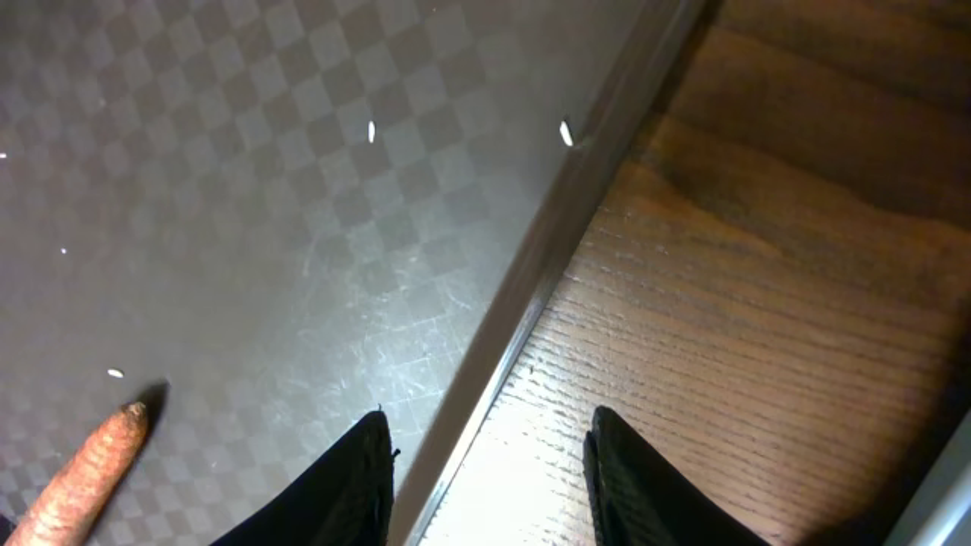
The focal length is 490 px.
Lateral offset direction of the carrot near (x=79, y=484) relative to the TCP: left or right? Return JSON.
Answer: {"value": "left"}
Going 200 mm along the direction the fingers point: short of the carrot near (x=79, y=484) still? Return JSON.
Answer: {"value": false}
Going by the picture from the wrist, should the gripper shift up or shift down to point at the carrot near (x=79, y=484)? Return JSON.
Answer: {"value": "down"}
